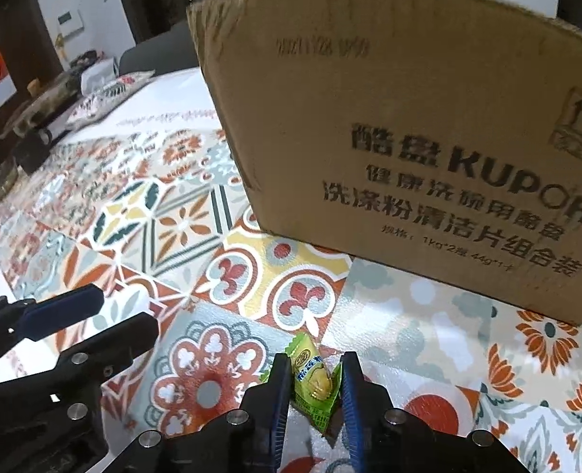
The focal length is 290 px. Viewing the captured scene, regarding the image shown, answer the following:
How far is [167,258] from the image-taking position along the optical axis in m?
0.20

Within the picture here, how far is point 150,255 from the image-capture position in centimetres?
21.0

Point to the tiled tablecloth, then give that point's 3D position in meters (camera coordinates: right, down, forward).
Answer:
(216, 221), at (-0.057, -0.012, 0.219)

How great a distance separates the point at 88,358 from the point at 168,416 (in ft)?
0.25

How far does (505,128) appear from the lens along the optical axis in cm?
7.1

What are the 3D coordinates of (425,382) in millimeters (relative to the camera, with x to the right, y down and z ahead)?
(67, 71, 121)

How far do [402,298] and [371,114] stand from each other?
10.3cm

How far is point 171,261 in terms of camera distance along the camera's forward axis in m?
0.20

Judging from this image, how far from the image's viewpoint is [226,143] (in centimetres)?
29.6

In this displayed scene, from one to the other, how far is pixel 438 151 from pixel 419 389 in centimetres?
11.0

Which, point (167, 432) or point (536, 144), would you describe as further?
point (167, 432)

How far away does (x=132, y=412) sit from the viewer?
0.439 feet

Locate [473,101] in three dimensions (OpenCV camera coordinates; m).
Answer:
(0.054, -0.044, 0.071)

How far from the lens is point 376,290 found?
15.9 centimetres

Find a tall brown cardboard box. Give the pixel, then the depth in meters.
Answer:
(429, 145), 0.093 meters

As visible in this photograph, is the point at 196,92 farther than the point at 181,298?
Yes

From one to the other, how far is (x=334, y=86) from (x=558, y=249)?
0.377 feet

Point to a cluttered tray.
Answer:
(40,107)

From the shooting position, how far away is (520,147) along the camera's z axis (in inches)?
2.83

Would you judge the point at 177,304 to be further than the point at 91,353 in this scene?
Yes
